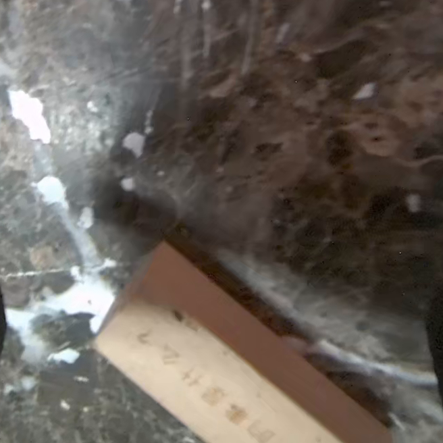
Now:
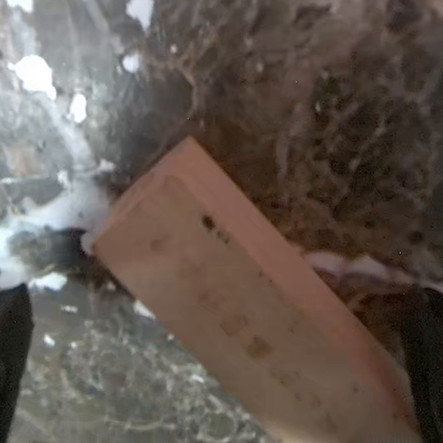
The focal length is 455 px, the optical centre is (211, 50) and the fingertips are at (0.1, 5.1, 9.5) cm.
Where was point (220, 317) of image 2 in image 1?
[201, 389]
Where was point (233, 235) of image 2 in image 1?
[201, 324]
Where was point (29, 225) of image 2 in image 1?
[48, 309]
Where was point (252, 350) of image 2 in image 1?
[231, 415]
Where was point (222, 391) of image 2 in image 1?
out of view
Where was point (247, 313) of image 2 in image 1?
[222, 385]
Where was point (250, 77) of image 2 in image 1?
[222, 196]
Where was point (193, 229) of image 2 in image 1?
[168, 320]
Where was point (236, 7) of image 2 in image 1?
[208, 142]
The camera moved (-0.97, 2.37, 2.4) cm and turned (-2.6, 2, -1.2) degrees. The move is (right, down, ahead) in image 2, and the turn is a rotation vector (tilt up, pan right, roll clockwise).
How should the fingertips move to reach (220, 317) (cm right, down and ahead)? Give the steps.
Match in image 1: (201, 389)
Lens distortion: small, but non-square pixels can throw off triangulation
Depth ≈ 8.8 cm
Right of the camera ≈ 0.2 cm
Down from the camera ≈ 4.8 cm
From the fingertips = (right, down, depth) - fingertips = (0.2, 4.8, 8.8) - (0.1, 5.1, 9.5) = (0.1, -0.3, -0.7) cm
Would closing now pinch that exact spot? yes
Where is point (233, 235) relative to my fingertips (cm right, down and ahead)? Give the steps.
Match in image 1: (201, 324)
Lens distortion: small, but non-square pixels can throw off triangulation
Depth ≈ 8.4 cm
Right of the camera ≈ 0.4 cm
Down from the camera ≈ 3.2 cm
From the fingertips = (right, down, depth) - fingertips = (0.4, 3.2, 8.4) - (0.1, 5.1, 9.5) = (0.3, -1.9, -1.1) cm
Would closing now pinch that exact spot? no
